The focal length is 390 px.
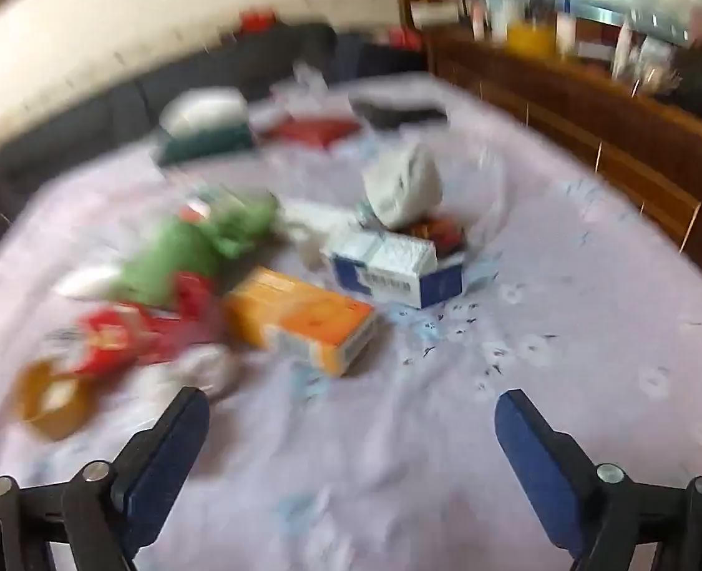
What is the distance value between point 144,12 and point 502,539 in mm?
1945

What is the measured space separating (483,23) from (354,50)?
50.3 cm

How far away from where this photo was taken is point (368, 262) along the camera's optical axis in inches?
9.71

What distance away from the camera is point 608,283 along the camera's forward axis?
249 millimetres

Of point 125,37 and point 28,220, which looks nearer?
point 28,220

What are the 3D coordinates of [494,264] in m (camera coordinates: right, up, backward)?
(0.110, 0.016, -0.281)

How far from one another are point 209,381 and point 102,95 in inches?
64.22

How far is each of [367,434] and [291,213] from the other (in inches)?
8.71

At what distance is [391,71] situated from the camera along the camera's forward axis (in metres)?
1.166

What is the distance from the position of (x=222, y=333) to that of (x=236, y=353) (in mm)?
21

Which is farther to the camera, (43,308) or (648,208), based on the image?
(648,208)

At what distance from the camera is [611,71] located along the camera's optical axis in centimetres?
43.4

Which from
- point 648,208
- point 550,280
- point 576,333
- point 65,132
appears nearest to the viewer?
point 576,333

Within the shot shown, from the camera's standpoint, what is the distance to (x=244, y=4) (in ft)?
4.224

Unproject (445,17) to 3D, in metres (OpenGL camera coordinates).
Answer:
(0.262, 0.741, -0.853)

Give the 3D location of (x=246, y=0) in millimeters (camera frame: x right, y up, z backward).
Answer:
(-451, 1230, -1279)

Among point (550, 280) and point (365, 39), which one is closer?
point (550, 280)

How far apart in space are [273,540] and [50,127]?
1.868 meters

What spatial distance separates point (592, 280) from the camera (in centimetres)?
25.3

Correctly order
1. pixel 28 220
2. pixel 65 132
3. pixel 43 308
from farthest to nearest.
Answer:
pixel 65 132
pixel 28 220
pixel 43 308

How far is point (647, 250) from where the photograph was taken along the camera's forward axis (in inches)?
10.45

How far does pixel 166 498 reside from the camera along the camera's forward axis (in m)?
0.078

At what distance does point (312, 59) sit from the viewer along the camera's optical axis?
128.0 centimetres
